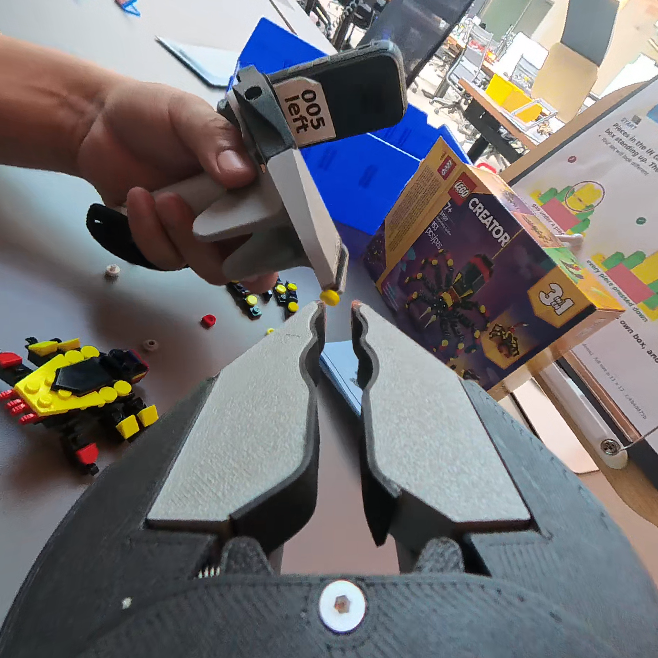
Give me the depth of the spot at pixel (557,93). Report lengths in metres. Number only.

1.83

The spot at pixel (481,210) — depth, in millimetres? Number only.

295

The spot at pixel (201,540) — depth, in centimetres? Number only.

6

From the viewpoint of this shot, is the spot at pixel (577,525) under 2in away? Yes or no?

no

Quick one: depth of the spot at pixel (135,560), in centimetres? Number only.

6

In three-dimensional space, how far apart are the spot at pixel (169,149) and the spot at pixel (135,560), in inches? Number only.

9

